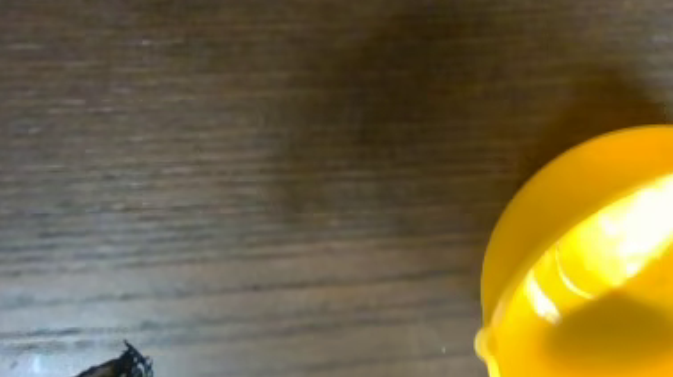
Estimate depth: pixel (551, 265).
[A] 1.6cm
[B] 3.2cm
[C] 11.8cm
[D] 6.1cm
[C]
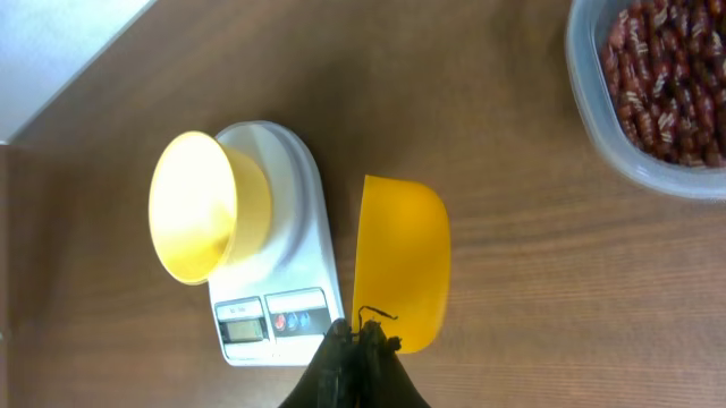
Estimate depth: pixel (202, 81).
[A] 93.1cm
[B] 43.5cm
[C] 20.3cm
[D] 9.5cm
[B]
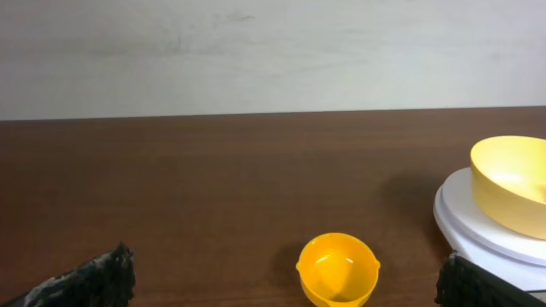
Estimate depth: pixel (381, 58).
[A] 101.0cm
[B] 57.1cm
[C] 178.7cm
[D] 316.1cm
[B]
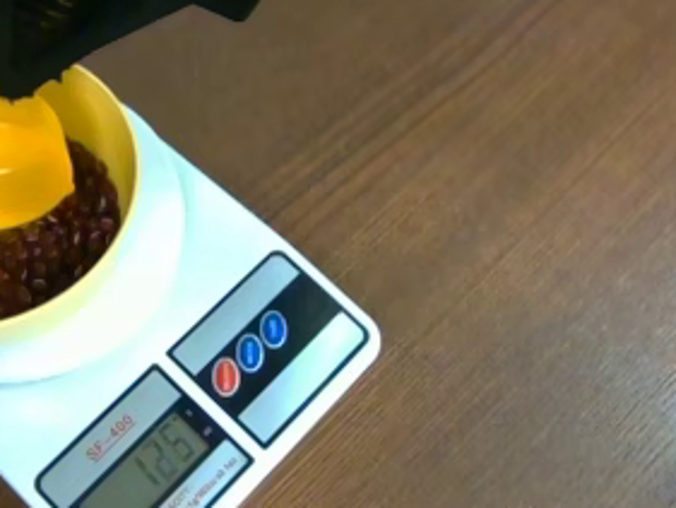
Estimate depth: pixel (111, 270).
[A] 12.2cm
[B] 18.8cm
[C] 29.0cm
[C]
